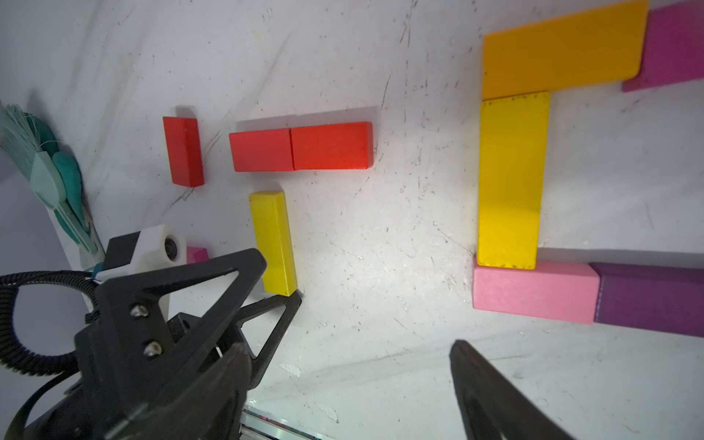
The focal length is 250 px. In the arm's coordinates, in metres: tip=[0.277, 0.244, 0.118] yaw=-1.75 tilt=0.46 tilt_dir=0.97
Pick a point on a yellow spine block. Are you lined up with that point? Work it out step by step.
Yellow spine block: at (510, 183)
Spot straight below the gripper: (406, 251)
Gap right in the image ~ 0.056 m
Gap up in the image ~ 0.054 m
Image right, in the arm's axes = (cos(yaw), sin(yaw)) = (cos(-1.75), sin(-1.75)) = (-0.178, -0.984)
Image up, in the arm's axes = (-sin(yaw), cos(yaw)) = (0.984, -0.178)
Move = gap right * image right + gap up * image up = 0.056 * (-0.178, -0.984) + 0.054 * (0.984, -0.178) = (0.043, -0.065) m
New position = tip + move = (0.277, 0.244) + (0.043, -0.065) = (0.320, 0.179) m
Distance to move = sqrt(0.043**2 + (-0.065)**2) = 0.078 m
Lined up (within 0.02 m)? 0.078 >= 0.02, so no
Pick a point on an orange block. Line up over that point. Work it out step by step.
Orange block: at (560, 52)
Spot straight below the gripper: (406, 251)
Gap right in the image ~ 0.067 m
Gap up in the image ~ 0.112 m
Image right, in the arm's axes = (cos(yaw), sin(yaw)) = (cos(-1.75), sin(-1.75)) = (-0.178, -0.984)
Image up, in the arm's axes = (-sin(yaw), cos(yaw)) = (0.984, -0.178)
Move = gap right * image right + gap up * image up = 0.067 * (-0.178, -0.984) + 0.112 * (0.984, -0.178) = (0.098, -0.086) m
New position = tip + move = (0.277, 0.244) + (0.098, -0.086) = (0.375, 0.158) m
Distance to move = sqrt(0.098**2 + (-0.086)**2) = 0.130 m
Already lined up (within 0.02 m)? 0.130 >= 0.02, so no
